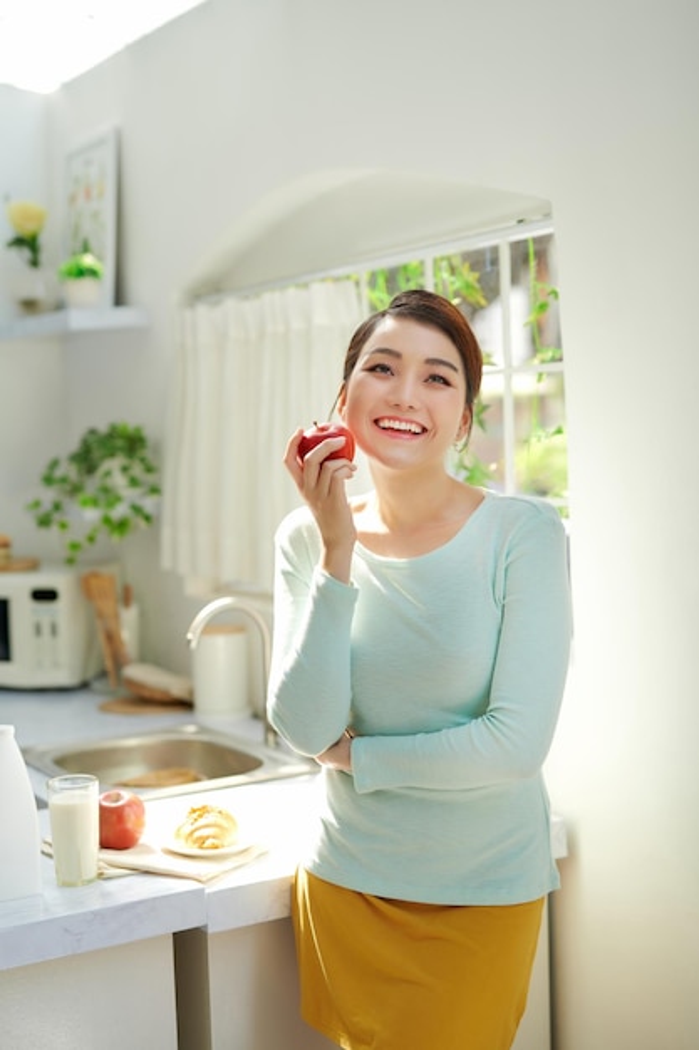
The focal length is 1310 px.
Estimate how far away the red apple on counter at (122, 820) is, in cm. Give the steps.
Edge pixels: (122, 790), (122, 850)
Real size ≈ 9.6 cm
Size in pixels = 850 − 790 = 60 px
Depth = focal length × real size / size in pixels = 1310 × 9.6 / 60 = 209.6 cm
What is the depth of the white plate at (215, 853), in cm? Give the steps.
Edge pixels: (161, 846), (250, 851)
Real size ≈ 13.9 cm
Size in pixels = √((250 − 161)² + (851 − 846)²) = 89 px
Depth = focal length × real size / size in pixels = 1310 × 13.9 / 89 = 204.6 cm
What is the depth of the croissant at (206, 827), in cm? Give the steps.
Edge pixels: (175, 831), (238, 831)
Real size ≈ 10.1 cm
Size in pixels = 238 − 175 = 63 px
Depth = focal length × real size / size in pixels = 1310 × 10.1 / 63 = 210.0 cm
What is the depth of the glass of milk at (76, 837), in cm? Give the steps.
Edge pixels: (73, 774), (73, 886)
Real size ≈ 16.5 cm
Size in pixels = 886 − 774 = 112 px
Depth = focal length × real size / size in pixels = 1310 × 16.5 / 112 = 193.0 cm
